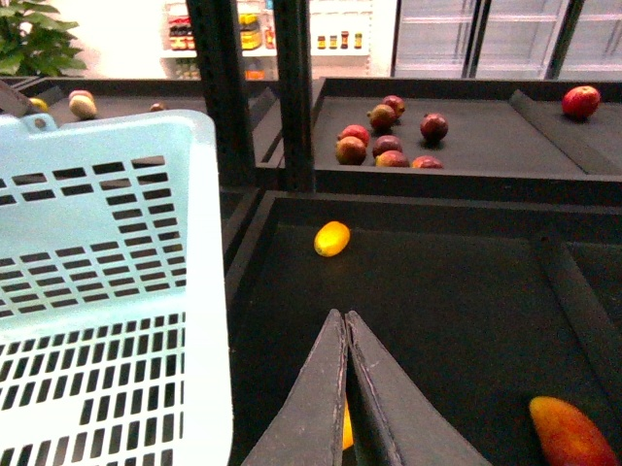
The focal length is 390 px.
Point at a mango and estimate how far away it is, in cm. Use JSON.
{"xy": [569, 431], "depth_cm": 43.2}
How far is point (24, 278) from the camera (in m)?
0.355
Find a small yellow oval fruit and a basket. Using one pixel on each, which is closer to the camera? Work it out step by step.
Small yellow oval fruit: at (330, 238), depth ~ 75.1 cm
Basket: at (118, 252), depth ~ 35.9 cm
Comparison: 35.9 < 75.1
Closer: basket
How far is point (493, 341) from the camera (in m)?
0.592
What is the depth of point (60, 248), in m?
0.343
